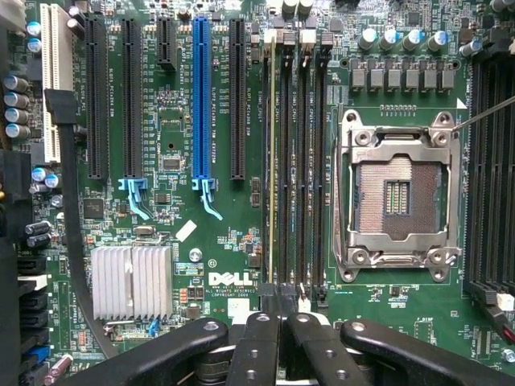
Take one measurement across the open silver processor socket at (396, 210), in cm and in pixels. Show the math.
Physical size ≈ 8.5 cm
Opposite edges: (396, 126), (396, 268)
Size in pixels = 268 - 126 = 142 px
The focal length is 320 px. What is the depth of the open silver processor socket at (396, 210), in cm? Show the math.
Depth = focal length * physical size / size in pixels = 320 * 8.5 / 142 = 19.2 cm
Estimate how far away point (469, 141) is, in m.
0.192
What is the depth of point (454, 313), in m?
0.198
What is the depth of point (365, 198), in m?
0.190
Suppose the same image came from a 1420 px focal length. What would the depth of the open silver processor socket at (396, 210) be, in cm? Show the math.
Depth = focal length * physical size / size in pixels = 1420 * 8.5 / 142 = 85.0 cm
